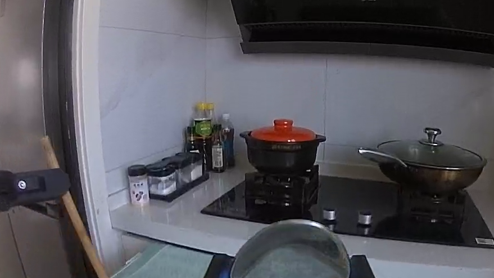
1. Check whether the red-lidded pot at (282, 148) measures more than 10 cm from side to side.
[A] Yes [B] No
A
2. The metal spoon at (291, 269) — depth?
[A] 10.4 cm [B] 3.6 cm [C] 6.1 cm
A
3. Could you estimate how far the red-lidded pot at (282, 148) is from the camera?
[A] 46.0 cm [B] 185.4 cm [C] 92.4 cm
C
